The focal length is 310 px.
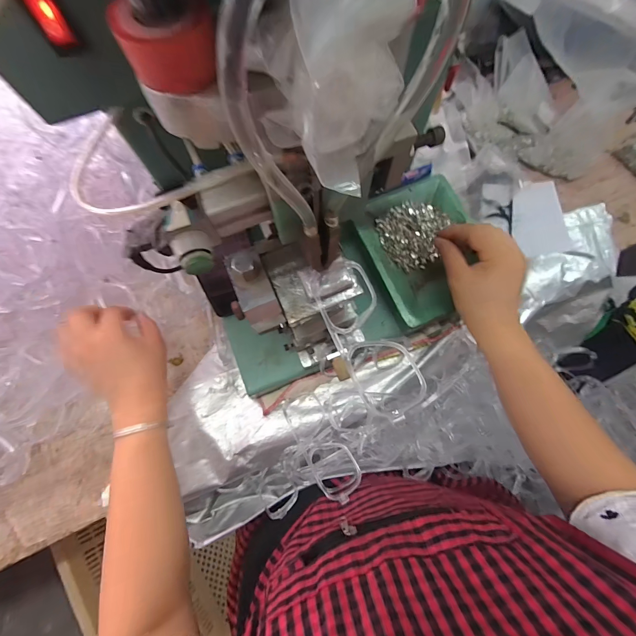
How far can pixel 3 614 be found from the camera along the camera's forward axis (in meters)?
1.119

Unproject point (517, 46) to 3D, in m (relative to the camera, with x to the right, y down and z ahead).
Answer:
(0.333, -0.453, 0.521)

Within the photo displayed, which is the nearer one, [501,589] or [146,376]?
[501,589]

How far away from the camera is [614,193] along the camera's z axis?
67.7cm

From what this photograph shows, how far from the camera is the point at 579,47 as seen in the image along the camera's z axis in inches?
15.62

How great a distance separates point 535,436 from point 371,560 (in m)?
0.227

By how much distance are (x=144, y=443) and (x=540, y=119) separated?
0.828 meters

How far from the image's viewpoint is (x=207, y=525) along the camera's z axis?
468mm

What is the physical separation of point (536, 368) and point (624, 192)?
0.651 metres

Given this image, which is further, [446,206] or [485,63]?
[485,63]

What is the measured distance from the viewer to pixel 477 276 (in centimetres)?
33.2

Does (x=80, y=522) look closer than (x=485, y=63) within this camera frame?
Yes

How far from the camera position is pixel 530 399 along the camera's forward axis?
1.095 ft

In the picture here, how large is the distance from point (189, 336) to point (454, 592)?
416 mm

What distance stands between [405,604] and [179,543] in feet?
0.798

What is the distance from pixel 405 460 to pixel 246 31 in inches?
18.04

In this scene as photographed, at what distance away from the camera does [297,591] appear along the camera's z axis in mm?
244

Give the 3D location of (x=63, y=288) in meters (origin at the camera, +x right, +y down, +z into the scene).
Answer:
(-0.325, -0.037, 0.399)

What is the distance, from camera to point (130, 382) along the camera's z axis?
337 millimetres

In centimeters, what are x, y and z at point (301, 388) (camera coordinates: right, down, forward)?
(-2.3, 9.6, 42.9)

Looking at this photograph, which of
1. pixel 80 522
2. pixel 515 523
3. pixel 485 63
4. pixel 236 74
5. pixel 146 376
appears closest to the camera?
pixel 236 74

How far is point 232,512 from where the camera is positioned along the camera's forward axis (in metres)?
0.457

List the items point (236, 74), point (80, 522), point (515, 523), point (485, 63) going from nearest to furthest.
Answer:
point (236, 74), point (515, 523), point (80, 522), point (485, 63)
